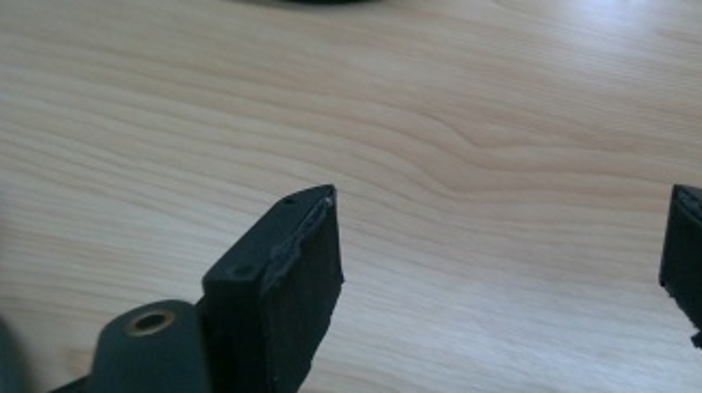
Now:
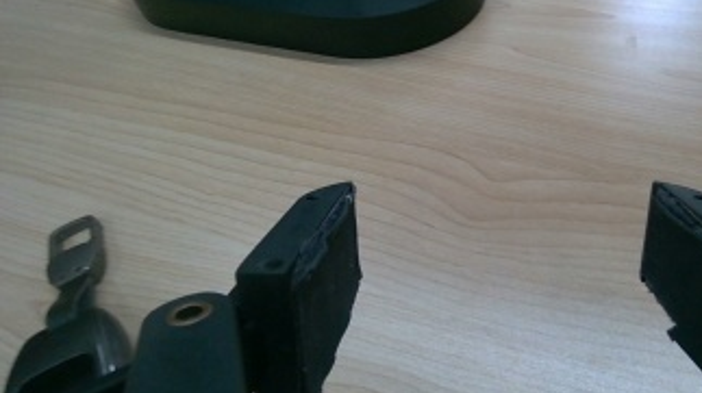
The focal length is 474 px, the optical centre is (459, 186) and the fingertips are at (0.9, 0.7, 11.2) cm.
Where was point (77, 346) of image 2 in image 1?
out of view
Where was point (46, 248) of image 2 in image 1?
out of view
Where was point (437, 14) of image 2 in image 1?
out of view
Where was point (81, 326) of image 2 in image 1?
out of view
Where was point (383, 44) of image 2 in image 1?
out of view
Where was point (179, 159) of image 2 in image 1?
[92, 116]
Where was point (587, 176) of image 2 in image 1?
[584, 144]
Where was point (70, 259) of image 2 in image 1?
out of view
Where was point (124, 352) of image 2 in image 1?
[15, 359]
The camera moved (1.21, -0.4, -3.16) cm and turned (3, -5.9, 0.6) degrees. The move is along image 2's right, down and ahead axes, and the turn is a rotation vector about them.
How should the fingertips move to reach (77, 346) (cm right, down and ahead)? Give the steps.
Same point in image 1: out of view, so can't triangulate
Depth ~ 17.2 cm
Right of the camera ~ -14.0 cm
Down from the camera ~ 5.9 cm
From the fingertips = (right, down, depth) - fingertips = (-14.0, 5.9, 17.2) - (0.9, 0.7, 11.2) = (-14.9, 5.2, 6.0) cm
Between the fingers? no
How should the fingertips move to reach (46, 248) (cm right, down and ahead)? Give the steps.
Same point in image 1: out of view, so can't triangulate
Depth ~ 22.8 cm
Right of the camera ~ -20.1 cm
Down from the camera ~ 3.0 cm
From the fingertips = (right, down, depth) - fingertips = (-20.1, 3.0, 22.8) - (0.9, 0.7, 11.2) = (-21.0, 2.3, 11.6) cm
Between the fingers? no
